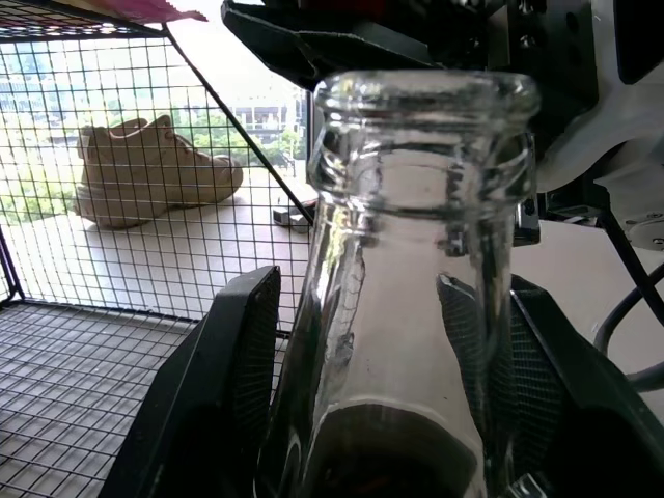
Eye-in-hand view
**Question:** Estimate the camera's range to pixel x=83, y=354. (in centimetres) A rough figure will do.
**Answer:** 27cm

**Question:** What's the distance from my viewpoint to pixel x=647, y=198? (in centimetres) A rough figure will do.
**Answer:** 15cm

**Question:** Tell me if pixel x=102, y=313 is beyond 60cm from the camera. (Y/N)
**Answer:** N

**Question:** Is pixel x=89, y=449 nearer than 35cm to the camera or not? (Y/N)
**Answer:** Y

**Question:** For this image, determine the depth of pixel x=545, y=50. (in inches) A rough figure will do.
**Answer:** 4in

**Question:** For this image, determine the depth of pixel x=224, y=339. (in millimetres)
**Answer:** 68mm

